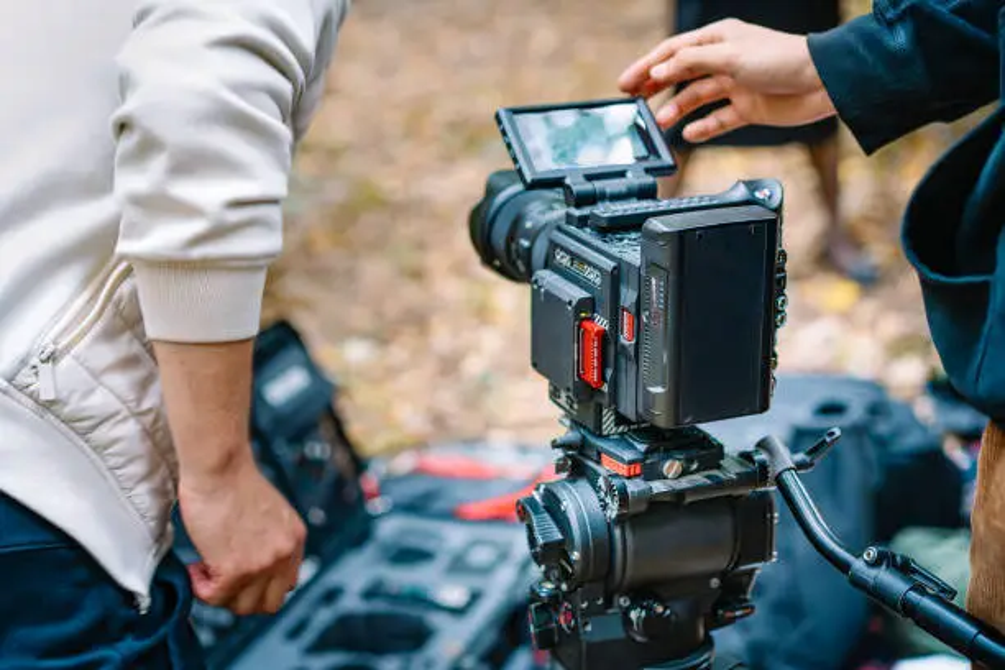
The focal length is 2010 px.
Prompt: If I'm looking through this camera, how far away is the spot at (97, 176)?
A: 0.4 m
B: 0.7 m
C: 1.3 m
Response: C

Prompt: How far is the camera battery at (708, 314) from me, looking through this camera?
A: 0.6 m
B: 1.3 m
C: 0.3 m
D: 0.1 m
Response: B

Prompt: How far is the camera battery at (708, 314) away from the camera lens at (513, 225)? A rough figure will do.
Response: 0.3 m

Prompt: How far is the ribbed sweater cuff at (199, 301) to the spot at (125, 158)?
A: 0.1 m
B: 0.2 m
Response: A

